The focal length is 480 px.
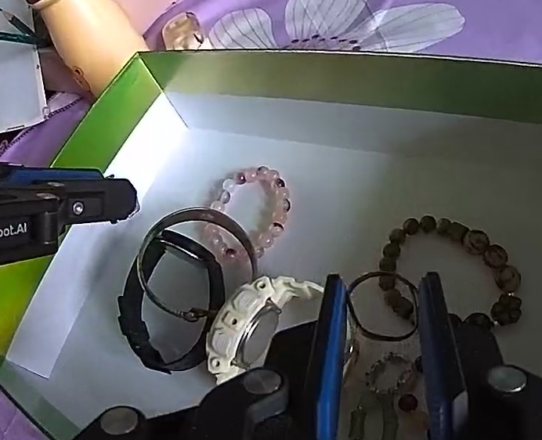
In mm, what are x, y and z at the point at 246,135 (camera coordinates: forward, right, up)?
(314, -17, 55)

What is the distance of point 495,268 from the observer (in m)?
0.200

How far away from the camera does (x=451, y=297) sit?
0.203 m

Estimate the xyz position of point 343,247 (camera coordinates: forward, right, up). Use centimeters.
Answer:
(24.1, 3.6, -1.4)

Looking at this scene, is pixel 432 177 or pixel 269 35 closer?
pixel 432 177

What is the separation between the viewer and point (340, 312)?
0.104 m

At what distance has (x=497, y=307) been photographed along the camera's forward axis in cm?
18.7

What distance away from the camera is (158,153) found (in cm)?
32.8

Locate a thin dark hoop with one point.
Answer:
(386, 308)

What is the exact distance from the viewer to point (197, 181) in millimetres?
310

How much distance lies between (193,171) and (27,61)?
0.242 metres

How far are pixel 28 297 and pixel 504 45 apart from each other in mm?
339

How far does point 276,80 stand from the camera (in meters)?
0.250

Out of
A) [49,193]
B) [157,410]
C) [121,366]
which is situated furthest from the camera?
[121,366]

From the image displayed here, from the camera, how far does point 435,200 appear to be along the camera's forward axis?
9.20 inches

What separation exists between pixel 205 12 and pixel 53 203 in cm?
33.9

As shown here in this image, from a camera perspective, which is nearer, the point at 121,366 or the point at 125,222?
the point at 121,366

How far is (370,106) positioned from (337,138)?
0.131 feet
